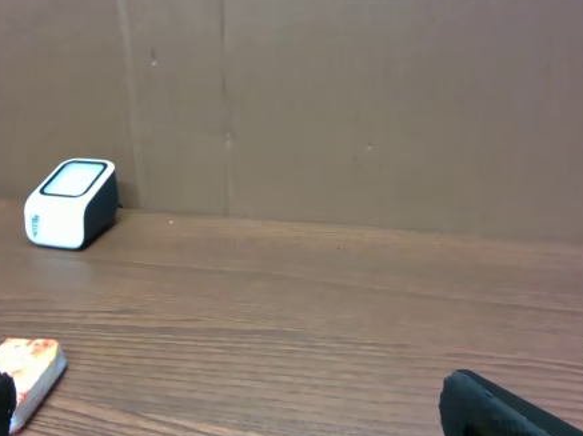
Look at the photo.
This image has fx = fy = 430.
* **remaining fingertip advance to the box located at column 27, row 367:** 18.2 cm
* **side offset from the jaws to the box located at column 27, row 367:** 16.0 cm to the left
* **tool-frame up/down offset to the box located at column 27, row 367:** 15.9 cm down
